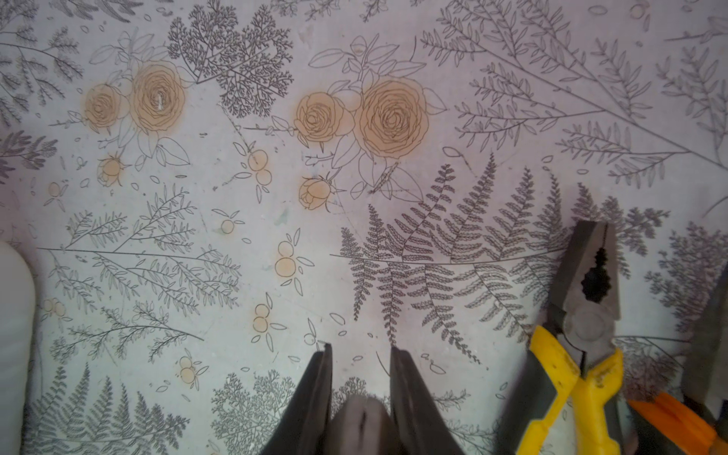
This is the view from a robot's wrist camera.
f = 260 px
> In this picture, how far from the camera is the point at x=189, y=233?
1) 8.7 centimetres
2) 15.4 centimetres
2
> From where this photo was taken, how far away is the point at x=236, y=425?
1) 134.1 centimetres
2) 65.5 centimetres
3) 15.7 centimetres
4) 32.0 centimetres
3
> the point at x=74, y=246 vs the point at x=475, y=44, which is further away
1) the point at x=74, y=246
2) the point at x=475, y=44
1
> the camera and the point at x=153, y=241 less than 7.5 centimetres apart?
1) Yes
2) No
2
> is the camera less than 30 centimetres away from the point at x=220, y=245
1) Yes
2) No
1
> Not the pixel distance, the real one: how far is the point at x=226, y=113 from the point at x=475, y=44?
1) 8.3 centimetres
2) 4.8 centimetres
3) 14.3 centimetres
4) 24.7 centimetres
3
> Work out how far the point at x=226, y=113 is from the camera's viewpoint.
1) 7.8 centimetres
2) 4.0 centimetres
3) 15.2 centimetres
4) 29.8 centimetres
3
